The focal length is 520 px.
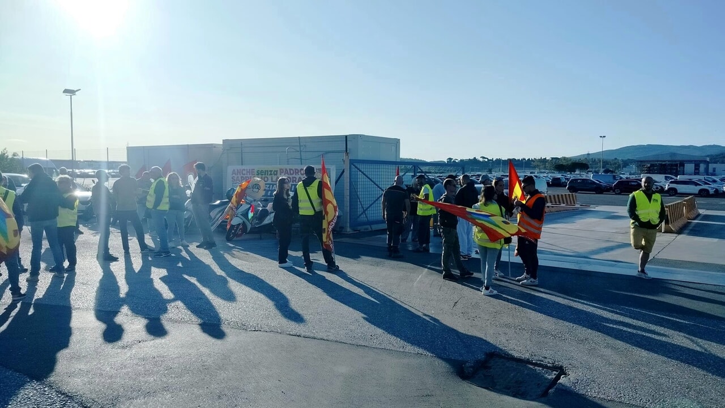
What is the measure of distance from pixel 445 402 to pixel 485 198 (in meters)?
4.22

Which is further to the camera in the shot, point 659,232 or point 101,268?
point 659,232

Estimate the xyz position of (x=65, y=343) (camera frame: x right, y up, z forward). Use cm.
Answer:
(-308, -145, 536)

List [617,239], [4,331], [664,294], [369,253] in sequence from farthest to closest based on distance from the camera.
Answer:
[617,239] > [369,253] > [664,294] > [4,331]

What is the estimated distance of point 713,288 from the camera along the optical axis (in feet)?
26.4

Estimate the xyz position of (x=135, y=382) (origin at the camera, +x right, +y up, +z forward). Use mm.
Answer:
(-1946, -1525, 4414)

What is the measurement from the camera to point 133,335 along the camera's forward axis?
5.66m

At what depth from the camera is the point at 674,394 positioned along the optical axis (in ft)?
13.9

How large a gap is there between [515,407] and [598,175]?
5574 cm

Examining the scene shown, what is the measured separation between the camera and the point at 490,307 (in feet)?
22.5

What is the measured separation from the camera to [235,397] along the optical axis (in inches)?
163

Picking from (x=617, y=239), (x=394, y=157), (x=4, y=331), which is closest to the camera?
(x=4, y=331)

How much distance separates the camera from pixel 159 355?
5.06 metres

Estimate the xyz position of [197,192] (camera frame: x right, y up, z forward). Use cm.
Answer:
(-363, 24, 1134)

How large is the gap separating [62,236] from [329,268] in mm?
4569

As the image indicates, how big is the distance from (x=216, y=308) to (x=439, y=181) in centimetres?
734

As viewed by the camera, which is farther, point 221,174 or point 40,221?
point 221,174

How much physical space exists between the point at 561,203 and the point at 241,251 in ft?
67.8

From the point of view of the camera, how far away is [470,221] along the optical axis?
763 centimetres

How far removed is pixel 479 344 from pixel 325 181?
4778mm

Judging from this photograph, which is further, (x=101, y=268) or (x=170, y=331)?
(x=101, y=268)

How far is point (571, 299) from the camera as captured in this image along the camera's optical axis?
7289 mm

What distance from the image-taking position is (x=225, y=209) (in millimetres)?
13969
